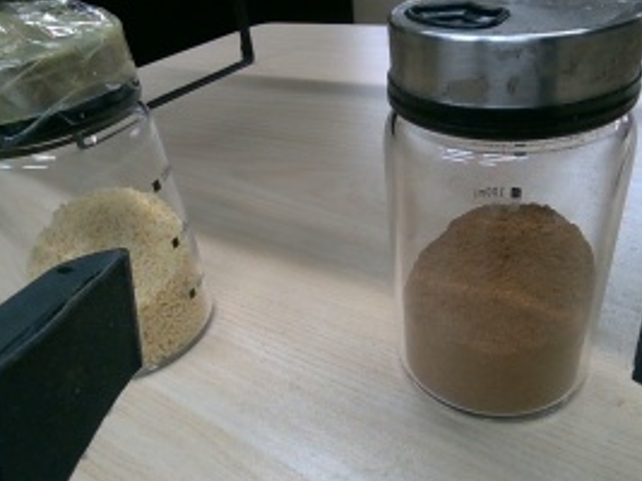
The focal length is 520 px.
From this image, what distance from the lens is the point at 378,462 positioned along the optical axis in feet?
0.477

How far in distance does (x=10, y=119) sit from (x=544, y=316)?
0.142 metres

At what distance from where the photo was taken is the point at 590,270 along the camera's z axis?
0.409ft

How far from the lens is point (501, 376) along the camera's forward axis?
0.461 feet

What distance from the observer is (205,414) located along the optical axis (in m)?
0.167

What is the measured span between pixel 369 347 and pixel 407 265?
5.3cm

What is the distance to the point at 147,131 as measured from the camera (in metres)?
0.165

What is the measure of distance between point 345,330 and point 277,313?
0.028 meters

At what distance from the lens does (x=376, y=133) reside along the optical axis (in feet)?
1.104

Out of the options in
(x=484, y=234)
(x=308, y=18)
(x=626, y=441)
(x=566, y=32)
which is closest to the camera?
(x=566, y=32)

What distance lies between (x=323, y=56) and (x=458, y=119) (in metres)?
0.432

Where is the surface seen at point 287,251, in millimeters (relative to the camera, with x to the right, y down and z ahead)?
(-15, 5, 237)

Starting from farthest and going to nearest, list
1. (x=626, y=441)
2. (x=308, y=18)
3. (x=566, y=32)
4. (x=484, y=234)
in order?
(x=308, y=18)
(x=626, y=441)
(x=484, y=234)
(x=566, y=32)

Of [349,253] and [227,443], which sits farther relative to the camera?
[349,253]

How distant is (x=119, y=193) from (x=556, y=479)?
14.4 cm

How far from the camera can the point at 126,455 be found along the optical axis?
15.9 cm

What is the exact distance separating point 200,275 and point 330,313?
51mm

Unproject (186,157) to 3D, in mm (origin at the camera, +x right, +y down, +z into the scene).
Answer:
(-87, -54, 342)

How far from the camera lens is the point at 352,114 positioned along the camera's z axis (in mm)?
369

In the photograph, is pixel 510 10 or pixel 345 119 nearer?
pixel 510 10

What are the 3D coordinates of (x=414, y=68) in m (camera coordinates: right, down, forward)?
(0.020, -0.036, 0.108)

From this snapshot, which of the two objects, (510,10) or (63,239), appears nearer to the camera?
(510,10)

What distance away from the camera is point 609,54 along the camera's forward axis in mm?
95
